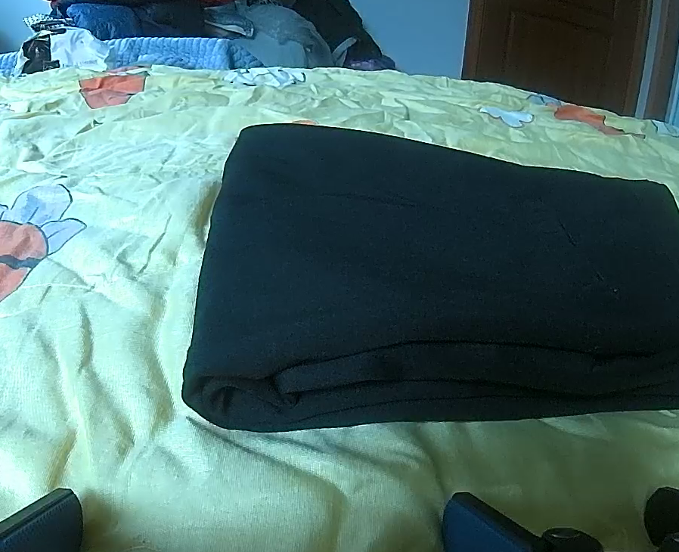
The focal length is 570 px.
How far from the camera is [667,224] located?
27.4cm

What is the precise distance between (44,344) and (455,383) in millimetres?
146

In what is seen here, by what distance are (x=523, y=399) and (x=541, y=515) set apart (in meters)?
0.040

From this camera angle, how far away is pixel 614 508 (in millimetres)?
144

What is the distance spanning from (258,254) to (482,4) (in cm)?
245.3

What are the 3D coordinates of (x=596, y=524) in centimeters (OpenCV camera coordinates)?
(7.7, 6.8, 13.9)

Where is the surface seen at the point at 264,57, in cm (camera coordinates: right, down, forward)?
(-24.0, -77.0, 185.0)

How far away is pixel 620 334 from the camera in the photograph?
178mm

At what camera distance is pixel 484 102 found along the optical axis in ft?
2.032

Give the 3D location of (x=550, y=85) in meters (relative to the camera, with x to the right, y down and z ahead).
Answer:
(0.973, -0.896, 2.363)

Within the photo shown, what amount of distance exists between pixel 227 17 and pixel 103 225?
182.0 centimetres

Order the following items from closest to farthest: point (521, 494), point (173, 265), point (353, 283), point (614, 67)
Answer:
1. point (521, 494)
2. point (353, 283)
3. point (173, 265)
4. point (614, 67)

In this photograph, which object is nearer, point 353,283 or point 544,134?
point 353,283

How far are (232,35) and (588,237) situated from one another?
1870 millimetres

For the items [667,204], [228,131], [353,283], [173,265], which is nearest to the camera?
[353,283]

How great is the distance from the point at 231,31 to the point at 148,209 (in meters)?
1.773

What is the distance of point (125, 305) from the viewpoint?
212 mm

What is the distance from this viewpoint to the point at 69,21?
1.578 metres

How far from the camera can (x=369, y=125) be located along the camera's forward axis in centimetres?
47.7

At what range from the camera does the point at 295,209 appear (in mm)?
243

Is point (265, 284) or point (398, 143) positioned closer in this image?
point (265, 284)

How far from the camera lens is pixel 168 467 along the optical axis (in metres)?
0.144

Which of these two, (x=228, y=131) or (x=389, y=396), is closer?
(x=389, y=396)
